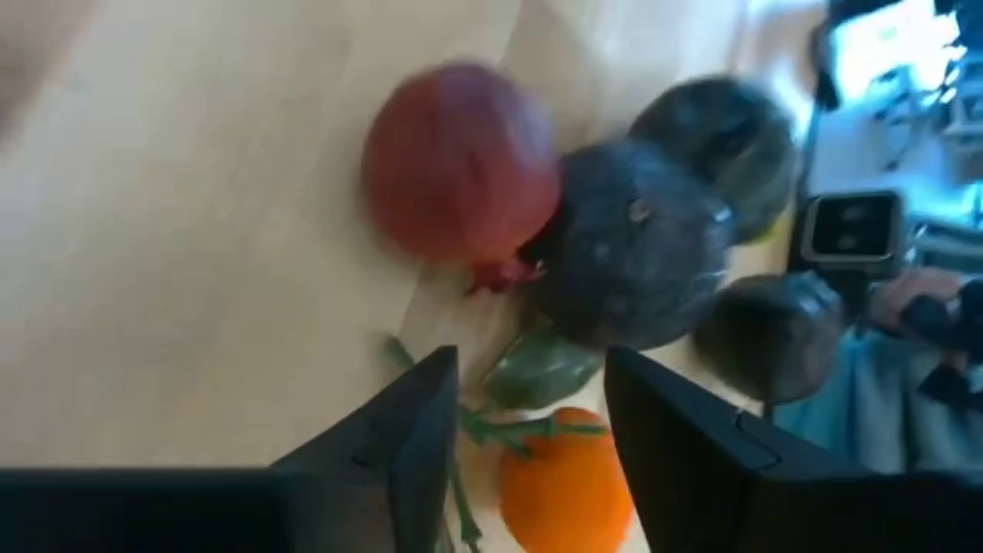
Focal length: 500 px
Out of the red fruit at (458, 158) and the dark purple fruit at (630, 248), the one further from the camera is the dark purple fruit.
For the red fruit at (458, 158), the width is 47 mm.
